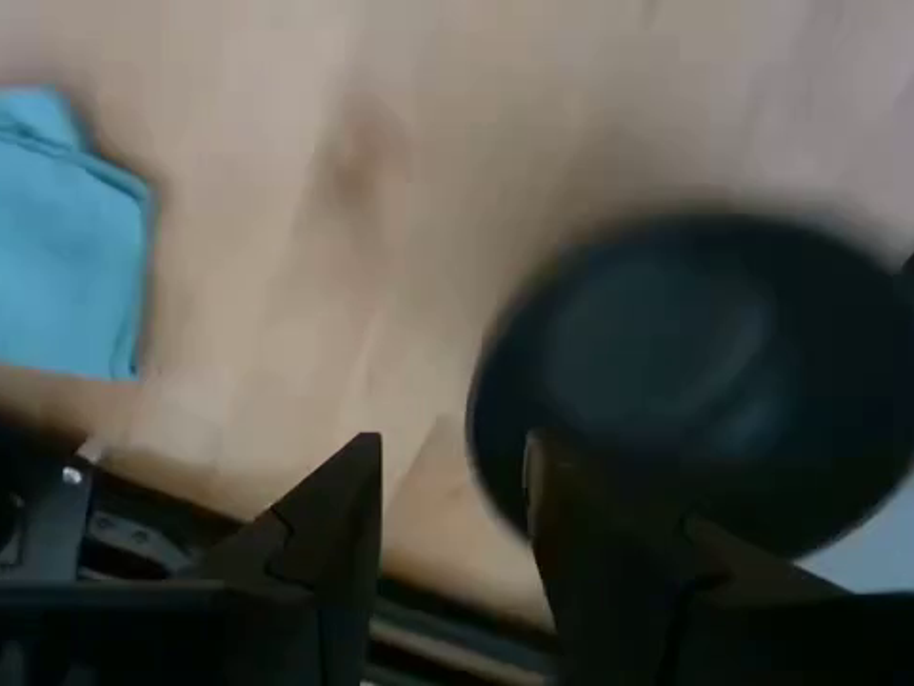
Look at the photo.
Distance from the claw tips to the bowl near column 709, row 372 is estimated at 21.4 centimeters.
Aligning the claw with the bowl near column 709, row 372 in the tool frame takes 13.6 centimeters right and 4.8 centimeters down.
